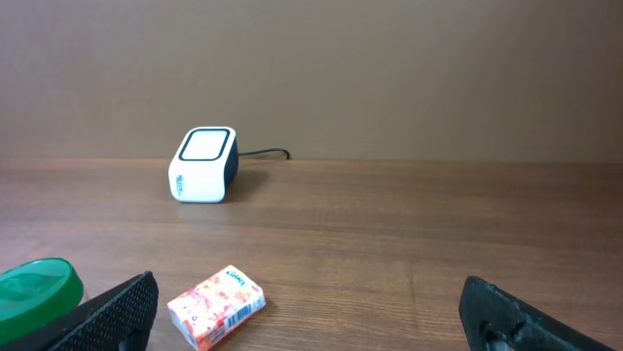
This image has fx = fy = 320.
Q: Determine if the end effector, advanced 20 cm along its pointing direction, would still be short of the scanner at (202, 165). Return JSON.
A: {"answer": true}
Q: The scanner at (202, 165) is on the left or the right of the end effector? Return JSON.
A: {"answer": "left"}
